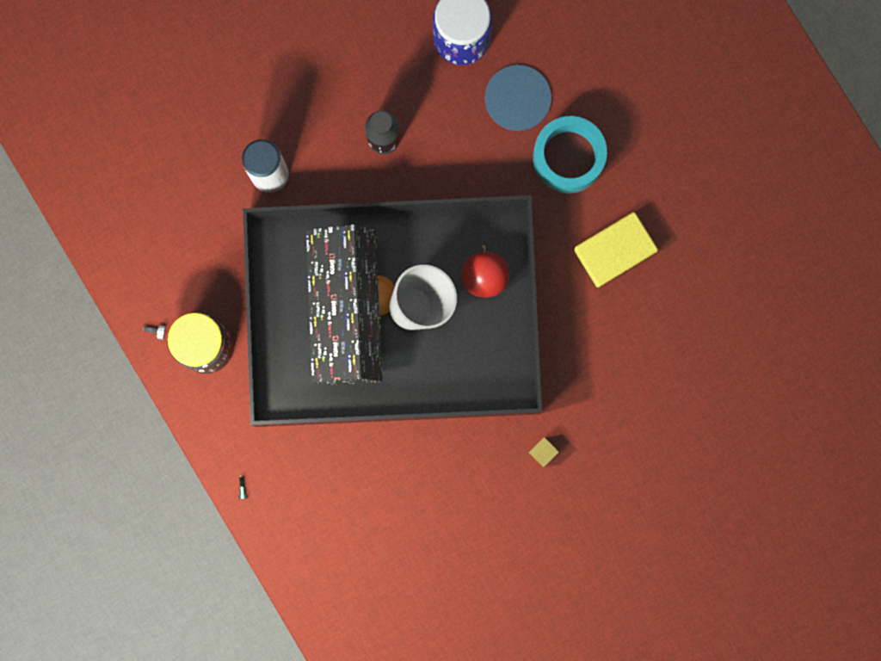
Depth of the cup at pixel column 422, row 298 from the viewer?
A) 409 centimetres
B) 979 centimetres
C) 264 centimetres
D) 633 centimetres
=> C) 264 centimetres
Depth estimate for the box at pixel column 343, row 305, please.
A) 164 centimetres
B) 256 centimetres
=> B) 256 centimetres
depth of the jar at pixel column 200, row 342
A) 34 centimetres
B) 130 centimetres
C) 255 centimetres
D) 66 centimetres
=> C) 255 centimetres
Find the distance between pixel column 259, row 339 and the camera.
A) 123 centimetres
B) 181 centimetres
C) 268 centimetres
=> C) 268 centimetres
